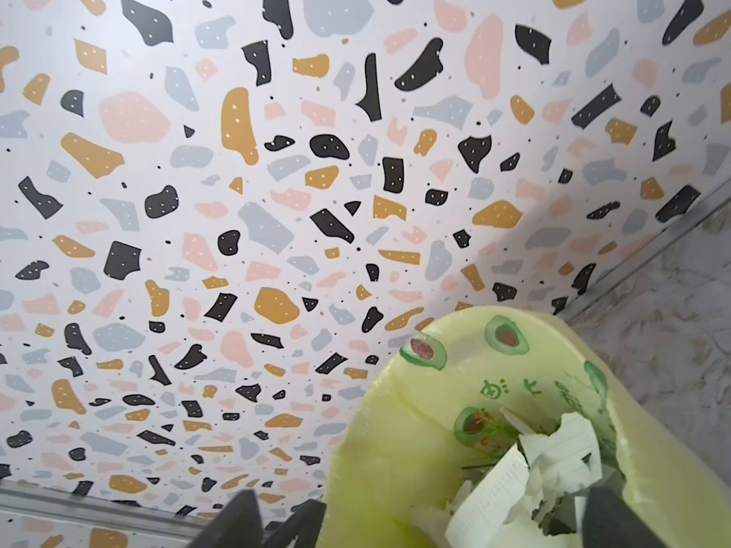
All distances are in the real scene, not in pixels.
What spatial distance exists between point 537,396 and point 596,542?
0.270 m

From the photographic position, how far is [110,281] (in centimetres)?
58.7

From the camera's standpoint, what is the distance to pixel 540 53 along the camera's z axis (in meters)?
0.406

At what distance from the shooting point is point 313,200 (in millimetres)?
517

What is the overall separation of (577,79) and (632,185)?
16.0 cm

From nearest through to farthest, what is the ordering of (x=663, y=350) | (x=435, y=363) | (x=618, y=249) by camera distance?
(x=435, y=363) → (x=663, y=350) → (x=618, y=249)

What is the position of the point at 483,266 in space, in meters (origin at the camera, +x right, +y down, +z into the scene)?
(0.165, -0.010, 0.577)

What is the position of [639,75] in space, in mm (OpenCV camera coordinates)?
(291, -197, 416)

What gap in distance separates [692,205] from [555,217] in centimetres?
18.1

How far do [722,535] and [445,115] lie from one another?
0.390 meters

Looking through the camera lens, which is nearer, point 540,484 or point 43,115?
point 540,484

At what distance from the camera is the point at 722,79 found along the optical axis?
416mm

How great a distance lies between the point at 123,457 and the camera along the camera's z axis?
810 millimetres

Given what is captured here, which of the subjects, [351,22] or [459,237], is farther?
[459,237]

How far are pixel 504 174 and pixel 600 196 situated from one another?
13.3cm

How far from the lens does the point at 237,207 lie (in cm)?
52.4

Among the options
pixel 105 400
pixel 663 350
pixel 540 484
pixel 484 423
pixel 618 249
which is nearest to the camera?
pixel 540 484

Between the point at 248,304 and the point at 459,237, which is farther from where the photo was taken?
the point at 248,304

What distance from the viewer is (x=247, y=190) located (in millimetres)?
510

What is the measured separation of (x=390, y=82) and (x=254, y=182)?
184 millimetres

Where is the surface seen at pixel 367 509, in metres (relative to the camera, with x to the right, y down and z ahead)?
(0.004, 0.185, 0.368)

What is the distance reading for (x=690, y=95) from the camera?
0.427 meters

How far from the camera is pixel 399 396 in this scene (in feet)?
1.253
